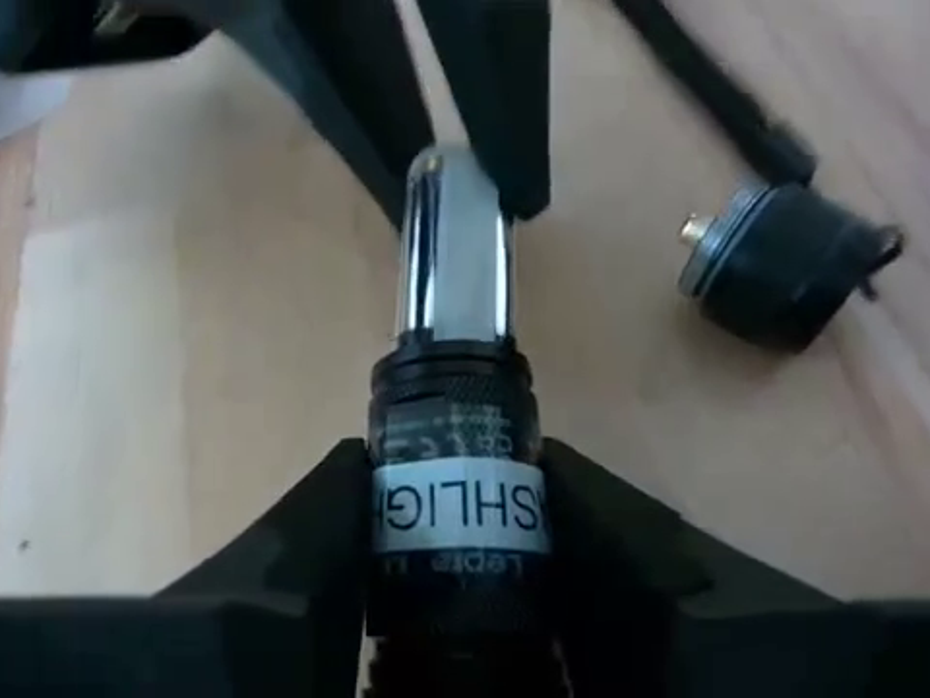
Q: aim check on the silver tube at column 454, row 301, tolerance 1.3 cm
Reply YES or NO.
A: NO.
